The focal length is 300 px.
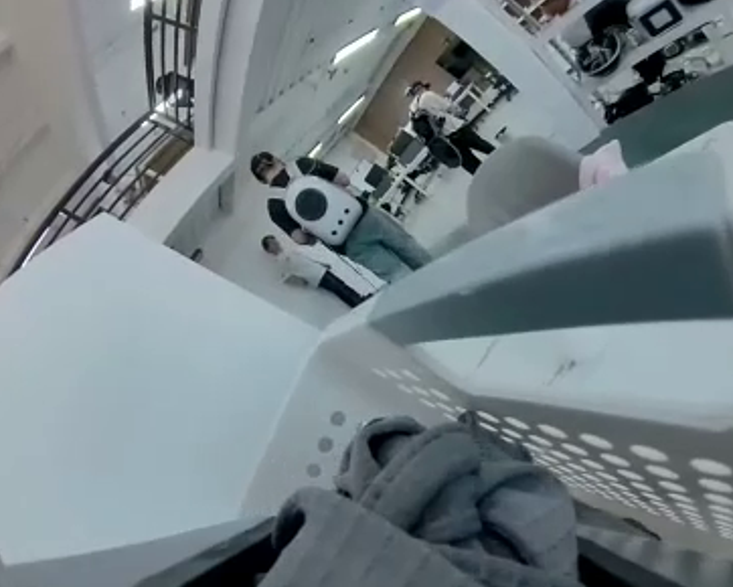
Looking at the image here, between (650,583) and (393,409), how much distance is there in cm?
12.6

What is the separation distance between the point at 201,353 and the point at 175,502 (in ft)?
1.92

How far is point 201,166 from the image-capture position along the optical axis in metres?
3.30

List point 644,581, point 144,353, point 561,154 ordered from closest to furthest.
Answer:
point 644,581, point 561,154, point 144,353

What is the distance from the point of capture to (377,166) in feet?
18.86

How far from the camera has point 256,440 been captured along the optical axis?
1069 millimetres

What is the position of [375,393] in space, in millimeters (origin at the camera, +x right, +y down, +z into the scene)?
(4, 50, 148)

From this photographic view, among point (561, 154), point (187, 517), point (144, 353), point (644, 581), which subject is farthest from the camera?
point (144, 353)

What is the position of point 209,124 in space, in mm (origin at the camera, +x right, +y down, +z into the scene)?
(-1641, -1815, 3070)

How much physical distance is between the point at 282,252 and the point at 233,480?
351.9 centimetres

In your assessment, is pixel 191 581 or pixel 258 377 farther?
pixel 258 377

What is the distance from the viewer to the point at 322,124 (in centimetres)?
537.1

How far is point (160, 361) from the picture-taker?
3.613 feet

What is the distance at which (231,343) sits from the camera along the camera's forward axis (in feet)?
4.22

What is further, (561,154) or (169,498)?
(169,498)

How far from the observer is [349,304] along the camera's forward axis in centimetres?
430.2

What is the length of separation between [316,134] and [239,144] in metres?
2.31

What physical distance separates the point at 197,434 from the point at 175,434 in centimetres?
8.1

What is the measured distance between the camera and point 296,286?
4171 mm

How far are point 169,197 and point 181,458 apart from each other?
3.02m

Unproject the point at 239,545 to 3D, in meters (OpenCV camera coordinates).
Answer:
(-0.037, 0.065, 0.063)

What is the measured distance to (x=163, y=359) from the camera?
110.9cm

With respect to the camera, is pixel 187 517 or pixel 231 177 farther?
pixel 231 177
